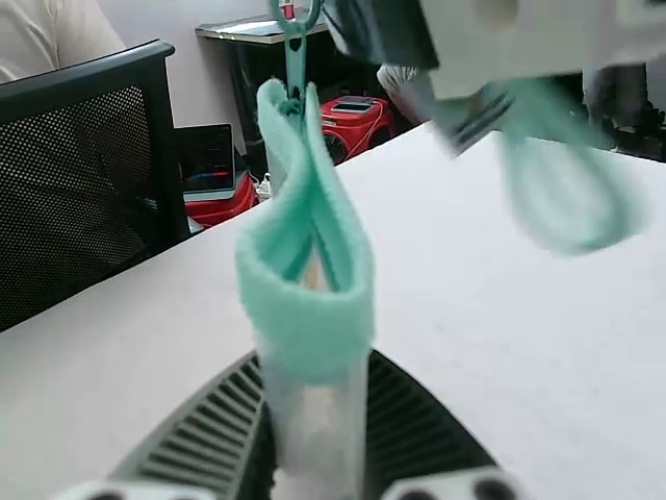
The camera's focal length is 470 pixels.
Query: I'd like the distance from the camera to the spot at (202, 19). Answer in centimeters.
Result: 233.7 centimeters
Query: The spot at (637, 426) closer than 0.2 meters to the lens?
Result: no
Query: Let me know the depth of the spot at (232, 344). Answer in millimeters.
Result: 347 millimeters
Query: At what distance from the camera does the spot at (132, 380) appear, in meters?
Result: 0.331 meters
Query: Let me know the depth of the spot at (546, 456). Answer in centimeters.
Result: 25.8 centimeters
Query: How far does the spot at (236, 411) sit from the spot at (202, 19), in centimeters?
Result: 260.4 centimeters
